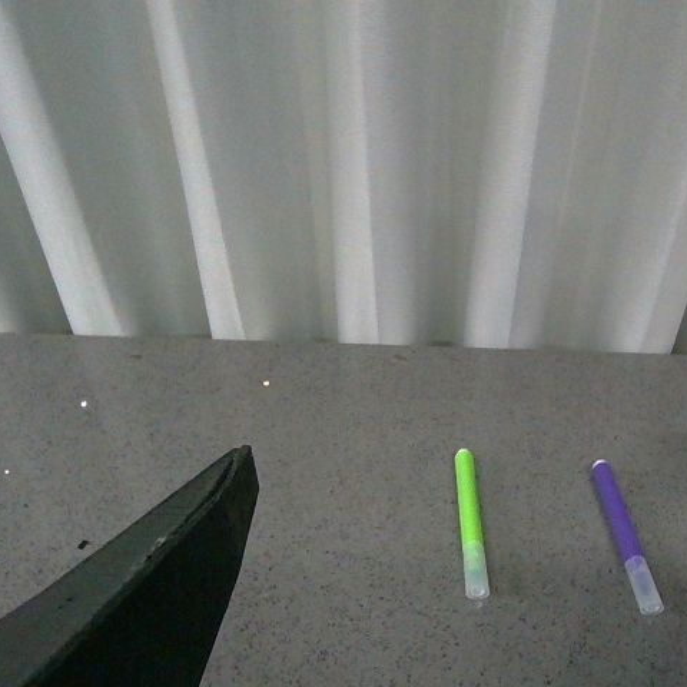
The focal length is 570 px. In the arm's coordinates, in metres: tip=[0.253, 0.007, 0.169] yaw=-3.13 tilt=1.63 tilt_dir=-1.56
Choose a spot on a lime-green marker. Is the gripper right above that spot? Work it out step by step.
Lime-green marker: pixel (470, 524)
Spot straight below the gripper: below the picture
Error right in the picture ≈ 0.028 m
Error up in the picture ≈ 0.238 m
Picture right, in the arm's axes = (cos(yaw), sin(yaw)) = (cos(-3.13), sin(-3.13)) = (-1.000, -0.012)
Picture up, in the arm's axes = (-sin(yaw), cos(yaw)) = (0.012, -1.000)
Move = error right × picture right + error up × picture up = 0.028 × (-1.000, -0.012) + 0.238 × (0.012, -1.000) = (-0.025, -0.238) m
Goal = tip + move = (0.253, 0.007) + (-0.025, -0.238) = (0.228, -0.231) m
Distance to move = √((-0.025)² + (-0.238)²) = 0.239 m
Lined up (within 0.02 m)? 0.239 ≥ 0.02, so no
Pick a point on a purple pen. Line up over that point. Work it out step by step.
Purple pen: pixel (626, 533)
Spot straight below the gripper: below the picture
Error right in the picture ≈ 0.143 m
Error up in the picture ≈ 0.234 m
Picture right, in the arm's axes = (cos(yaw), sin(yaw)) = (cos(-3.13), sin(-3.13)) = (-1.000, -0.012)
Picture up, in the arm's axes = (-sin(yaw), cos(yaw)) = (0.012, -1.000)
Move = error right × picture right + error up × picture up = 0.143 × (-1.000, -0.012) + 0.234 × (0.012, -1.000) = (-0.140, -0.236) m
Goal = tip + move = (0.253, 0.007) + (-0.140, -0.236) = (0.113, -0.229) m
Distance to move = √((-0.140)² + (-0.236)²) = 0.274 m
Already lined up (within 0.02 m)? 0.274 ≥ 0.02, so no
